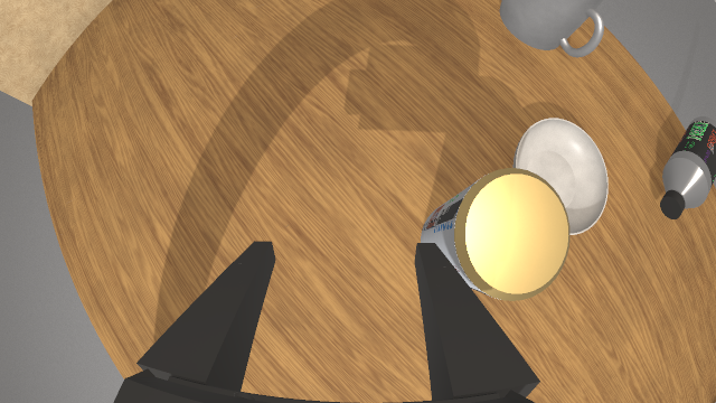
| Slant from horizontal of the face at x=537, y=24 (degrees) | 85 |
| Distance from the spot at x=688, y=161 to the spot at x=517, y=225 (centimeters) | 29.5 |
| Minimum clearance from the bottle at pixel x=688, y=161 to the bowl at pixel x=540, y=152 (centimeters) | 9.4 |
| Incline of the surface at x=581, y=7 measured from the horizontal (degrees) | 88 |
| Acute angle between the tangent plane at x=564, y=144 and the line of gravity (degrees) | 56 |
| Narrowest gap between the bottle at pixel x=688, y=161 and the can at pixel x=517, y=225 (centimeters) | 21.3 |
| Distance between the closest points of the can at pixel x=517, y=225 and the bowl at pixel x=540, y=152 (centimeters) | 2.6 |
